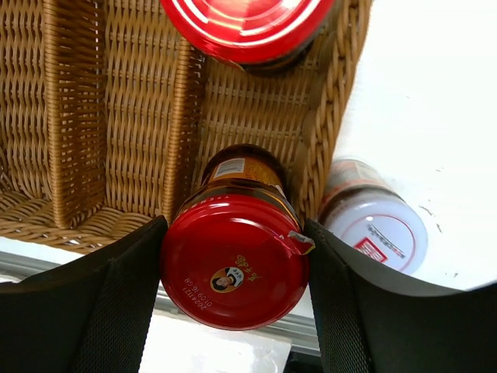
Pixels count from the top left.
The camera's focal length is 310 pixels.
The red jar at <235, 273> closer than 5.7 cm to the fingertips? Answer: yes
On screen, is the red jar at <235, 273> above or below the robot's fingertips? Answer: below
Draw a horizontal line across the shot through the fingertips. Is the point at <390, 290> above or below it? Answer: below
